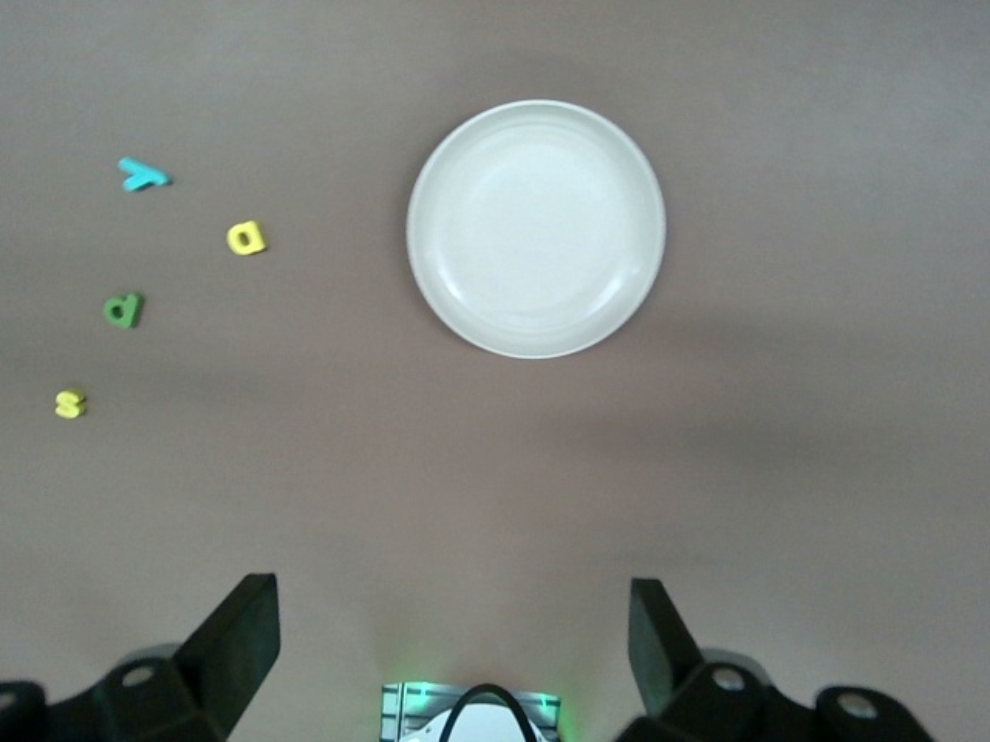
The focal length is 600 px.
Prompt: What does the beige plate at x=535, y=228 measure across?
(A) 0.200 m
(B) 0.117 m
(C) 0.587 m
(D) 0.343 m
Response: A

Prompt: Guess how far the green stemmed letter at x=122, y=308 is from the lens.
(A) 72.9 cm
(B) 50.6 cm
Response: B

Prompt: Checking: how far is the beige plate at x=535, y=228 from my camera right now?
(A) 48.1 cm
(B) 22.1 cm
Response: A

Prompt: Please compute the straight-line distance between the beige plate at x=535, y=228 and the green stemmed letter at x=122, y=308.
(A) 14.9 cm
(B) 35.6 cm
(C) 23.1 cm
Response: B

